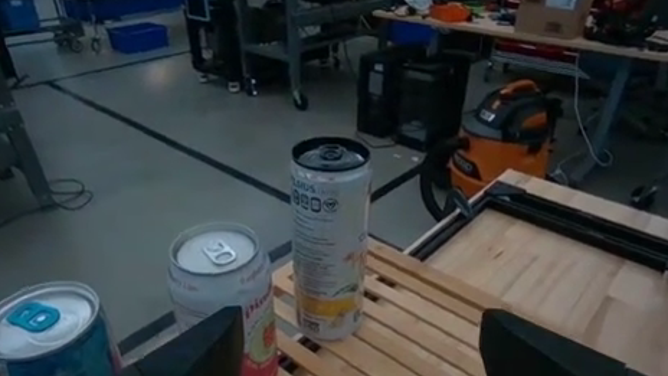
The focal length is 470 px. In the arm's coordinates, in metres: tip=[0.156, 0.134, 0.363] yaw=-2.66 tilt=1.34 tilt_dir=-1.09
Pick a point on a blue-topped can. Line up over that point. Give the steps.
Blue-topped can: at (45, 336)
Where the gripper would land: below the picture
Error right in the picture ≈ -0.138 m
Error up in the picture ≈ 0.072 m
Picture right, in the arm's axes = (cos(yaw), sin(yaw)) = (cos(-2.66), sin(-2.66)) = (-0.886, -0.463)
Picture up, in the arm's axes = (-sin(yaw), cos(yaw)) = (0.463, -0.886)
Move = error right × picture right + error up × picture up = -0.138 × (-0.886, -0.463) + 0.072 × (0.463, -0.886) = (0.156, 0.000) m
Target = tip + move = (0.156, 0.134) + (0.156, 0.000) = (0.312, 0.134) m
Length of the move = √(0.156² + 0.000²) = 0.156 m
Already lined up (within 0.02 m)? 0.156 ≥ 0.02, so no
